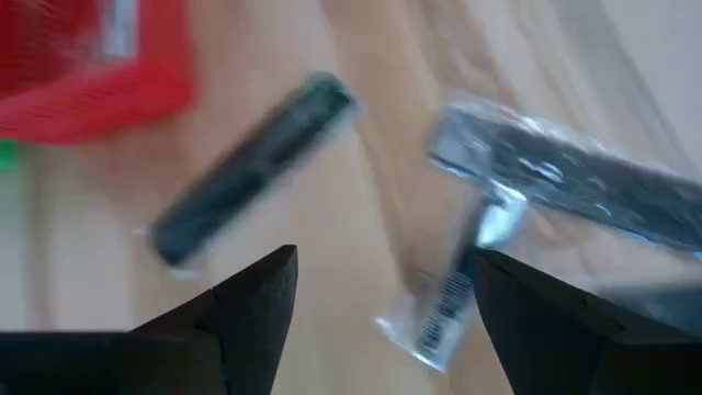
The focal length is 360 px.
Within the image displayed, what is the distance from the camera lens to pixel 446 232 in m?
0.162

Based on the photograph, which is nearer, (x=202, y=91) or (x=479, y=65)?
(x=479, y=65)

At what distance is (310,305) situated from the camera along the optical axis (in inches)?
6.52

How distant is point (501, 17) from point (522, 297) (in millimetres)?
159

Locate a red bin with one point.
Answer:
(93, 61)

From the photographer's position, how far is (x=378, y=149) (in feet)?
0.580

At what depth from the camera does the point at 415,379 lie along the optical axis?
0.151 metres

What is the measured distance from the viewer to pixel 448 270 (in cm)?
15.8

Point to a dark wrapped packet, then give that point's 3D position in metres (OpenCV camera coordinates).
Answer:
[252, 162], at (-0.052, -0.019, 0.187)

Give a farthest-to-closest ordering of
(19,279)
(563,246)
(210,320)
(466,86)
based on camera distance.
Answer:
(19,279)
(466,86)
(563,246)
(210,320)

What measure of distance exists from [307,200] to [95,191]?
0.413 feet

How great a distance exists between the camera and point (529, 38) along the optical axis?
0.176m

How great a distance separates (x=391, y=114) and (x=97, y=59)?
0.597 ft

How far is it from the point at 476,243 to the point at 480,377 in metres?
0.056

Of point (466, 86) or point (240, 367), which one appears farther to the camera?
point (466, 86)

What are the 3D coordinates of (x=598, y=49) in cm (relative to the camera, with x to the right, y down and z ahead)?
(11.8, -7.1, 16.9)

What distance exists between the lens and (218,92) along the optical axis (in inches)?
7.93

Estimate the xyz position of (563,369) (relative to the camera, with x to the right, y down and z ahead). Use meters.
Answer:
(0.040, 0.032, 0.067)

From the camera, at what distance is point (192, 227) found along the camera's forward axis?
7.23 inches
